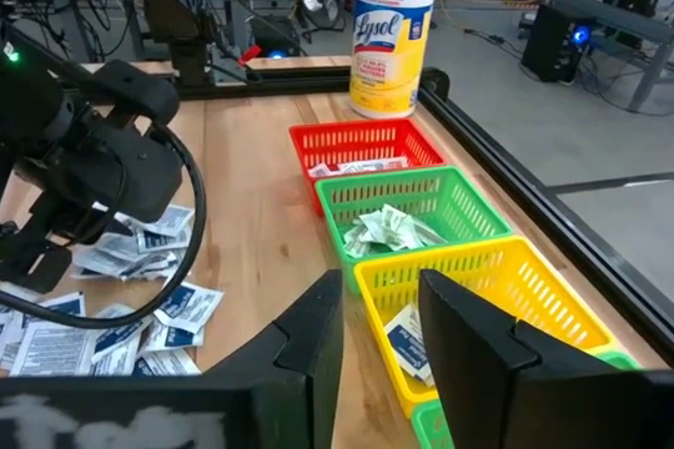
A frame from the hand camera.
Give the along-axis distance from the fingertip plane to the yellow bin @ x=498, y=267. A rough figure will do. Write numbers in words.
Nine inches.
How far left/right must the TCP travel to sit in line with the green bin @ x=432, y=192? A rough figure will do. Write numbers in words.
Three inches right.
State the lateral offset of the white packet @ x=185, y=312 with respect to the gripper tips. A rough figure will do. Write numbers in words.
Six inches left.
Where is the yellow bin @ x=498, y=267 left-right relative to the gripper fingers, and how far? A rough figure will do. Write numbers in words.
Five inches right.
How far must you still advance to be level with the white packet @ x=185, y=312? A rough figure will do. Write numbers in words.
Seven inches.
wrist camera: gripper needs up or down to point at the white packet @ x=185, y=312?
Down.
